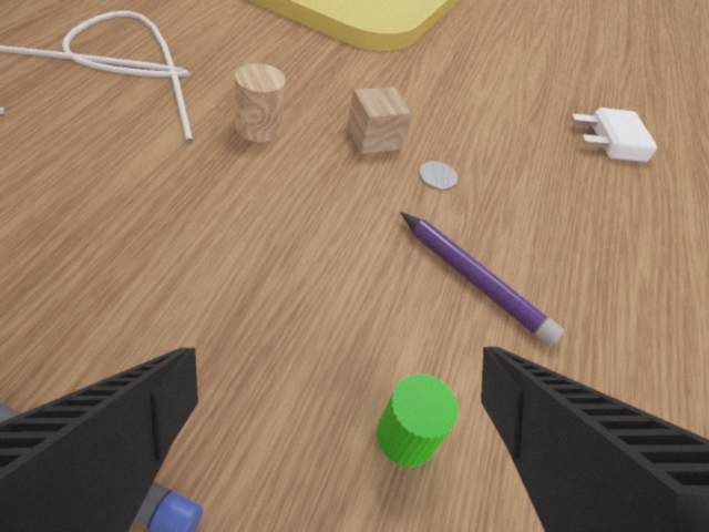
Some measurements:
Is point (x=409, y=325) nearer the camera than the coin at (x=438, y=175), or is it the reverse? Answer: Point (x=409, y=325).
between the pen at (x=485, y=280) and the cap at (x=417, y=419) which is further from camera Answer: The pen.
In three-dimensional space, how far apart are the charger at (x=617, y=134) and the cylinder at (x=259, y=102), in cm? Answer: About 22.0 centimetres.
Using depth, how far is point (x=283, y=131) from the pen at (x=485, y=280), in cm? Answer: About 14.3 centimetres.
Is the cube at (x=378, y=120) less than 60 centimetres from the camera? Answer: Yes.
